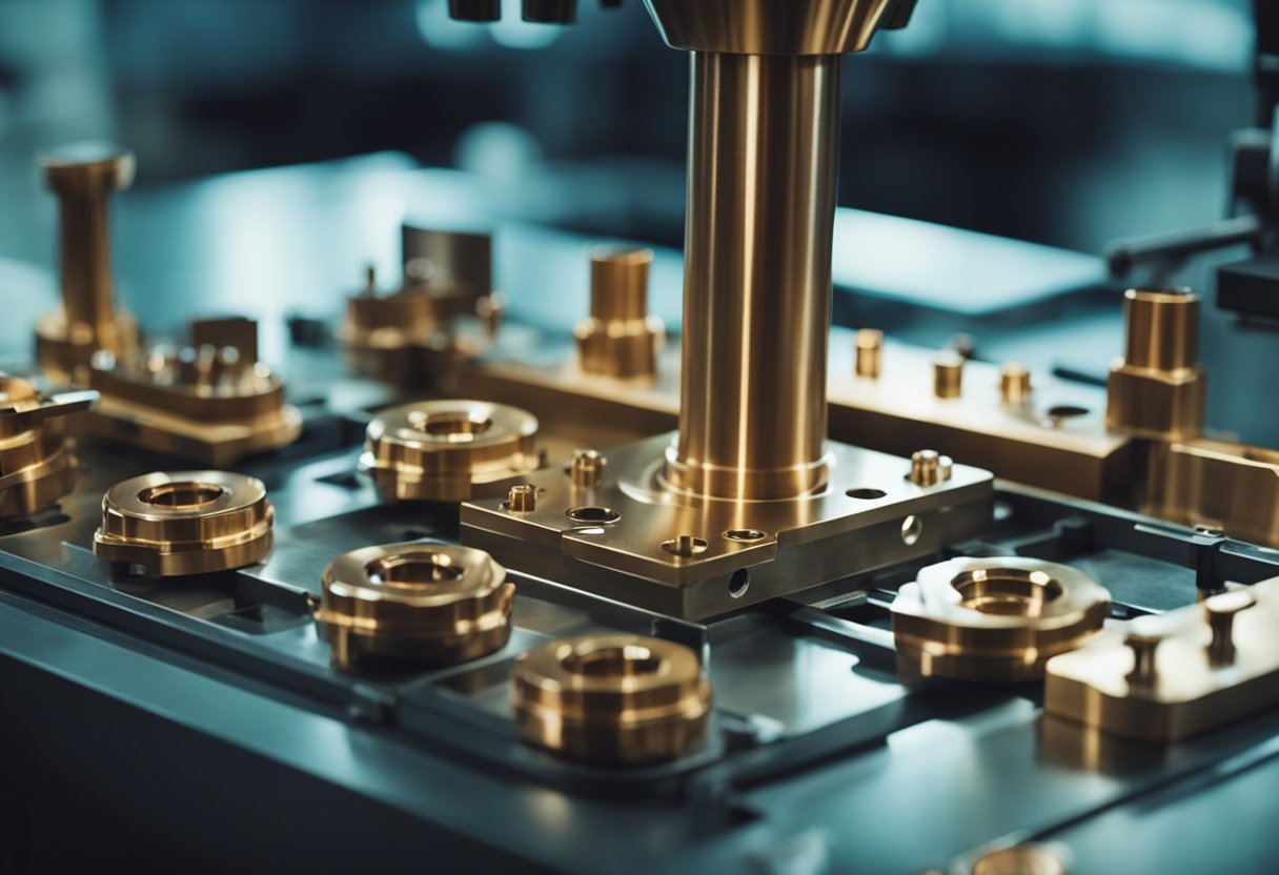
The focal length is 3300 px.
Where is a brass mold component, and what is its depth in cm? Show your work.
Pixel: (84, 259)
Opposite edges: (69, 379), (89, 143)
Size in pixels = sqrt((89 - 69)^2 + (379 - 143)^2) = 237 px
Actual size ≈ 8.0 cm
Depth = focal length * actual size / size in pixels = 3300 * 8.0 / 237 = 111.4 cm
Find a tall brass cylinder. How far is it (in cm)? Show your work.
Pixel: (757, 273)
Opposite edges: (746, 496), (769, 55)
Size in pixels = sqrt((769 - 746)^2 + (496 - 55)^2) = 442 px
Actual size ≈ 11.8 cm
Depth = focal length * actual size / size in pixels = 3300 * 11.8 / 442 = 88.1 cm
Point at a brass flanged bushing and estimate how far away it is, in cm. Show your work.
Pixel: (993, 618)
Opposite edges: (893, 631), (1108, 603)
Size in pixels = sqrt((1108 - 893)^2 + (631 - 603)^2) = 217 px
Actual size ≈ 5.4 cm
Depth = focal length * actual size / size in pixels = 3300 * 5.4 / 217 = 82.1 cm
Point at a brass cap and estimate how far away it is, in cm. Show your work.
Pixel: (611, 698)
Opposite edges: (512, 693), (709, 704)
Size in pixels = sqrt((709 - 512)^2 + (704 - 693)^2) = 197 px
Actual size ≈ 4.5 cm
Depth = focal length * actual size / size in pixels = 3300 * 4.5 / 197 = 75.4 cm
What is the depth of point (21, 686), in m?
0.825
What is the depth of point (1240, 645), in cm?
80.6
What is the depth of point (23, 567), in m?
0.884
